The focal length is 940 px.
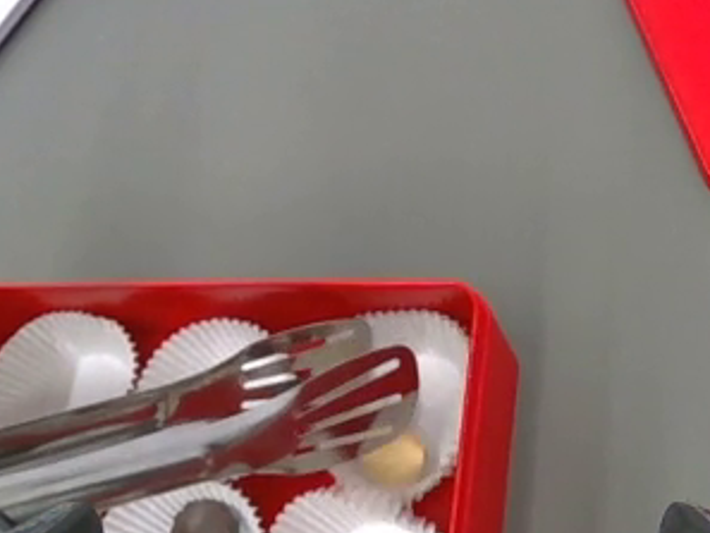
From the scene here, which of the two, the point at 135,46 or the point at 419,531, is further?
the point at 135,46

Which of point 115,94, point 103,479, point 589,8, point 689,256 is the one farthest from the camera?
point 115,94

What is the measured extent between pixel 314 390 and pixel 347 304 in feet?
0.215

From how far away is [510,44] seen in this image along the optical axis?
0.450 metres

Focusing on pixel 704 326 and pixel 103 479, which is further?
pixel 704 326

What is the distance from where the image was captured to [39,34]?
565 mm

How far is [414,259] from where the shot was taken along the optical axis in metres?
0.417

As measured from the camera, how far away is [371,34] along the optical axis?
0.480 metres

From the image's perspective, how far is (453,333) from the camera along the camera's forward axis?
367mm

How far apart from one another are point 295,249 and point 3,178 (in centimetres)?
18.7

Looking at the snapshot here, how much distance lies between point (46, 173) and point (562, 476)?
321 millimetres

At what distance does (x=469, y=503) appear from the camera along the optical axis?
0.316m

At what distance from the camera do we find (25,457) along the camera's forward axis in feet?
1.000

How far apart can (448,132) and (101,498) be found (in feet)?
0.758

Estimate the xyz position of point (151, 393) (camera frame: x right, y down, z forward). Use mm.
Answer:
(-70, 44, 325)

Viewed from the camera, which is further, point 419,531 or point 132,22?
point 132,22

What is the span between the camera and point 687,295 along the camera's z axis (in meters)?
0.368

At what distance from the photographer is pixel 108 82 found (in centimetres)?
52.8

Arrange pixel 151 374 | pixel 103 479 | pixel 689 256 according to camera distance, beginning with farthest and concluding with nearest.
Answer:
pixel 151 374, pixel 689 256, pixel 103 479

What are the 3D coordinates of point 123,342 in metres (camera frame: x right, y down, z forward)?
(-0.102, 0.034, 0.418)

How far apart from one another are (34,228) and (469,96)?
0.234 m

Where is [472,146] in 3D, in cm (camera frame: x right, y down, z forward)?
(5.3, -5.3, 43.2)

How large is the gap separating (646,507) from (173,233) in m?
0.260
